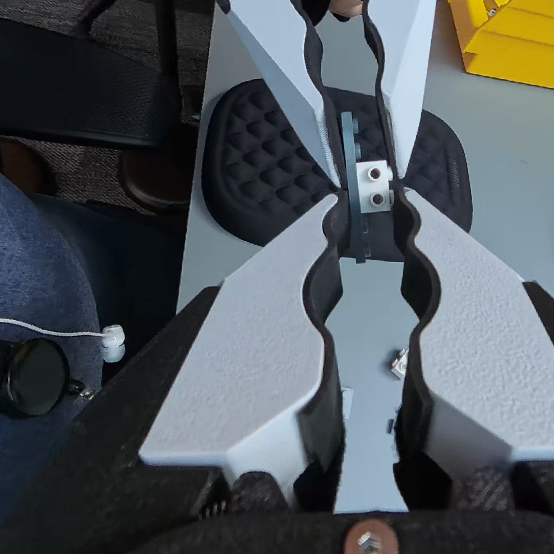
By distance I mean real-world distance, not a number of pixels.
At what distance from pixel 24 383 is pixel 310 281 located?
0.158 m

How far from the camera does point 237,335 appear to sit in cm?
8.8

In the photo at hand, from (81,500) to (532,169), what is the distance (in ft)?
1.242

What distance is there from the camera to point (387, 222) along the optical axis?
0.281 m

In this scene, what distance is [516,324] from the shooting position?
3.07 inches

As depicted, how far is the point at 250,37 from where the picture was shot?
0.139m

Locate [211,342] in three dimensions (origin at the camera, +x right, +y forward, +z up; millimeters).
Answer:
(-10, 88, -11)

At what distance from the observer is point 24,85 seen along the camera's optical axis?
352 millimetres

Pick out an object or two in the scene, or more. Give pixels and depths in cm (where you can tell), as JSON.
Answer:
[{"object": "thin dark plate", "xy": [354, 224]}, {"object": "small white two-stud brick", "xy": [377, 187], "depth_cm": 13.7}]

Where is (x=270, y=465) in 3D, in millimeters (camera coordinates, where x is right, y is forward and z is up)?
(0, 72, -28)

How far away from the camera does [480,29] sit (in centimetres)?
30.8

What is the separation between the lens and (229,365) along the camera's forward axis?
82mm

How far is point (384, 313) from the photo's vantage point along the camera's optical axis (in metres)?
0.281
